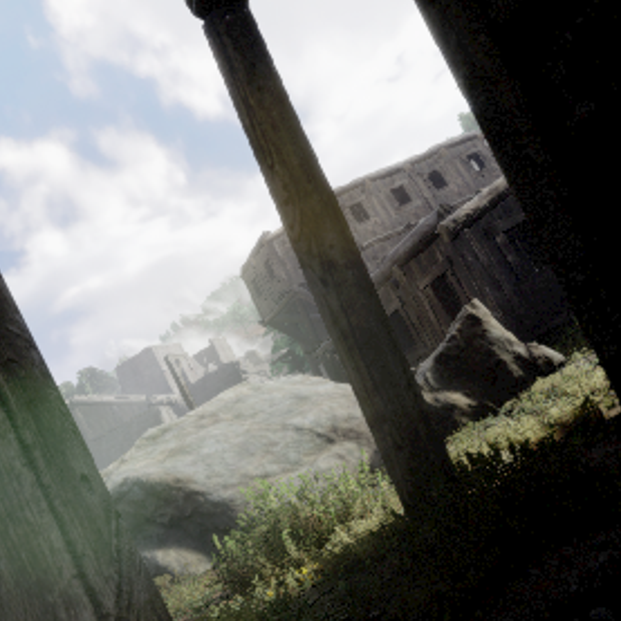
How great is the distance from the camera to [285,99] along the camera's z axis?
5645 mm

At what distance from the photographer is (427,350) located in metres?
16.8

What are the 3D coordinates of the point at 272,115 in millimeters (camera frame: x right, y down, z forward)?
(-305, -1501, 5564)

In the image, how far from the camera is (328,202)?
554 centimetres

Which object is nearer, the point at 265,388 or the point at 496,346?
the point at 496,346

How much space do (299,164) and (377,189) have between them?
2853 centimetres

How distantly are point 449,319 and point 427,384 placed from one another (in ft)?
19.7

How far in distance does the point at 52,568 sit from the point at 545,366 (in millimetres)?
9535

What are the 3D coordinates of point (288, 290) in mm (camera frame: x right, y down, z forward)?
(-1088, -896, 32639)

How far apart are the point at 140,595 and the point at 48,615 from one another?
280 millimetres

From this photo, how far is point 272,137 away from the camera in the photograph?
5552 millimetres

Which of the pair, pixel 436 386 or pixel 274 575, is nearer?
pixel 274 575

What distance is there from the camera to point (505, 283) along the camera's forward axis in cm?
1449

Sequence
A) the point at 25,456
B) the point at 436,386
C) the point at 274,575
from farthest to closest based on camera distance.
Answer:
the point at 436,386
the point at 274,575
the point at 25,456

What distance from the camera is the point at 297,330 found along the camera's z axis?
1569 inches

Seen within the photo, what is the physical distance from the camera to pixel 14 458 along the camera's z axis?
5.66 ft

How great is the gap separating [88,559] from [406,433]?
12.1ft

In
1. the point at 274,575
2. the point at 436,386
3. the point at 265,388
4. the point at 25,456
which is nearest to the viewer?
the point at 25,456

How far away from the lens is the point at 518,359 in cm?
1041

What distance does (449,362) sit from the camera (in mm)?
10236

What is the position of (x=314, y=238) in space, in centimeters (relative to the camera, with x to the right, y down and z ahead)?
(2, -54, 547)

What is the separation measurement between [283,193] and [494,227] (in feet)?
32.7

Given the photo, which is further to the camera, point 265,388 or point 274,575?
point 265,388
